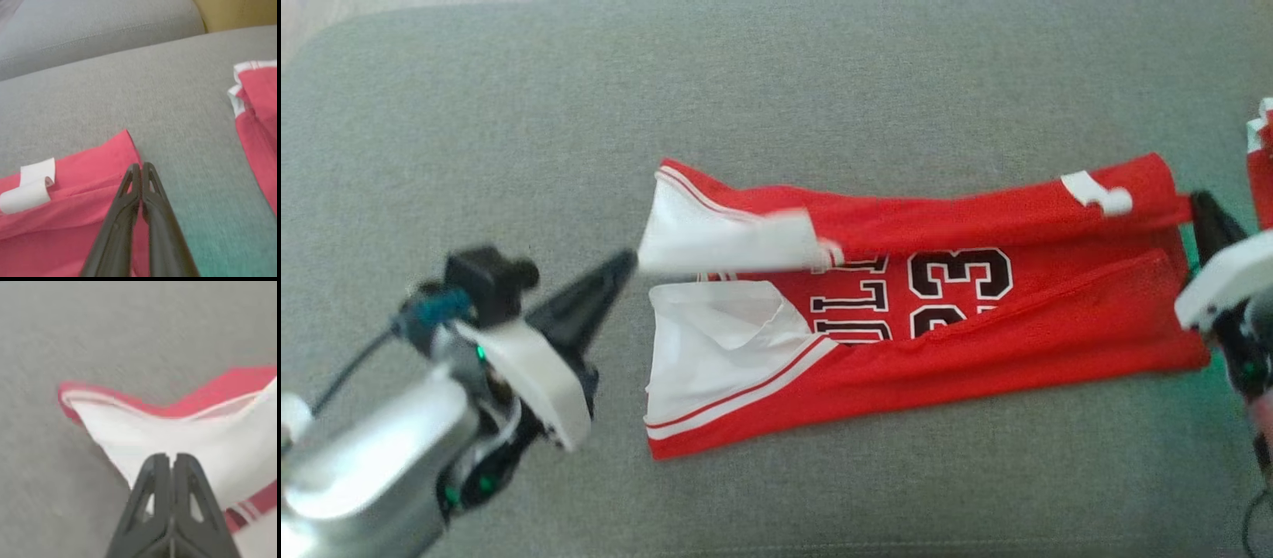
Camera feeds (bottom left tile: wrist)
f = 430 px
The z-distance from the camera to the spot at pixel (266, 468) is 163 millimeters.
The 3D distance between the spot at pixel (83, 481) and the spot at pixel (265, 520) comes to 91 millimeters.
Along the camera's viewing axis, the spot at pixel (265, 520) is 194 millimeters out.
From the camera's viewpoint, the closer of the spot at pixel (196, 398) and the spot at pixel (262, 353) is the spot at pixel (196, 398).
The range from the camera to the spot at pixel (146, 381) is 264 millimeters.
